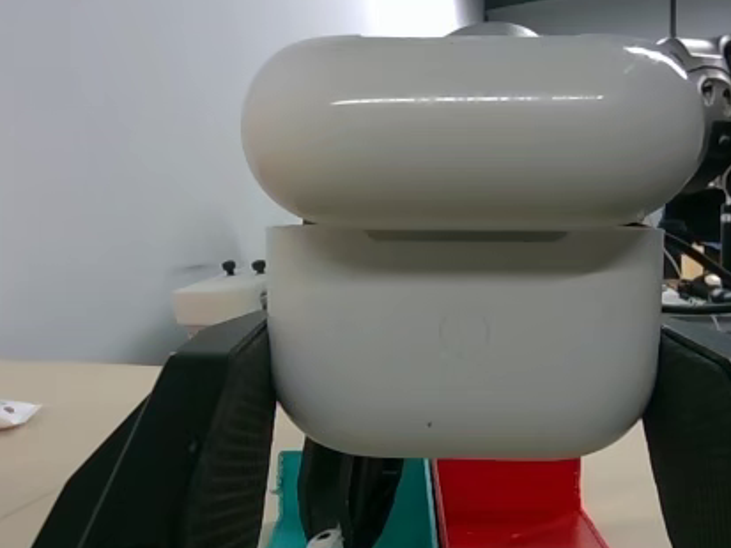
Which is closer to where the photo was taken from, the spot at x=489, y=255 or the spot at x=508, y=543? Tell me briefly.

It's the spot at x=489, y=255.

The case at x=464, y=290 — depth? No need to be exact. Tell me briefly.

8 centimeters from the camera.

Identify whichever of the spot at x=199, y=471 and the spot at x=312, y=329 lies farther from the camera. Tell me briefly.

The spot at x=312, y=329 sits farther back.

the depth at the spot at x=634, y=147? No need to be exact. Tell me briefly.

That's 7 centimeters.

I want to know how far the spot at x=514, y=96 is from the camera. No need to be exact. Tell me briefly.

Estimated at 7 centimeters.

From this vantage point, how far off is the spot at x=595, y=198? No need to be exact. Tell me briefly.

Approximately 7 centimeters.

